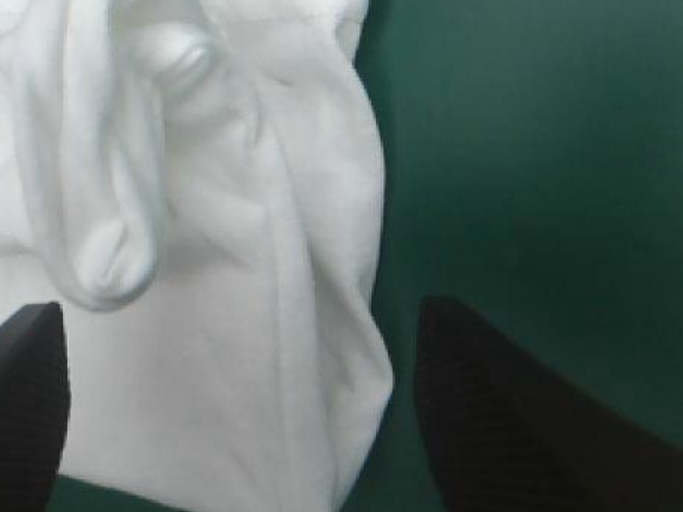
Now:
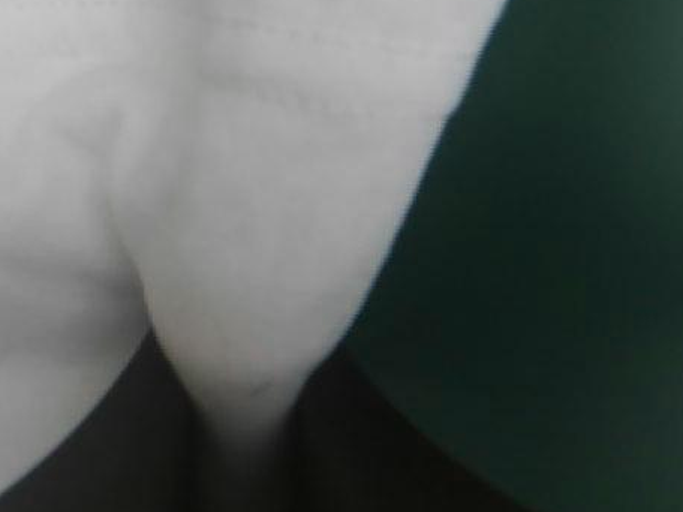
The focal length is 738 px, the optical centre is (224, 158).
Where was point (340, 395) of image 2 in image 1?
on the gripper
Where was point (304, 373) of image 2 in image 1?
on the gripper
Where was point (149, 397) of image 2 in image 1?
on the gripper
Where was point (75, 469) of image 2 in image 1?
on the gripper
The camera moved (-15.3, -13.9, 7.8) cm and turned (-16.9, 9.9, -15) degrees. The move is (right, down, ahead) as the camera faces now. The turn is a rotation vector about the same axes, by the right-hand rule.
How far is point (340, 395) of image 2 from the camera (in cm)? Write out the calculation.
Match in image 1: it moves with the camera, so can't triangulate
Estimated depth ≈ 8.7 cm
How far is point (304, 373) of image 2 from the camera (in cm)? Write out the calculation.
Match in image 1: it moves with the camera, so can't triangulate
Estimated depth ≈ 9.2 cm
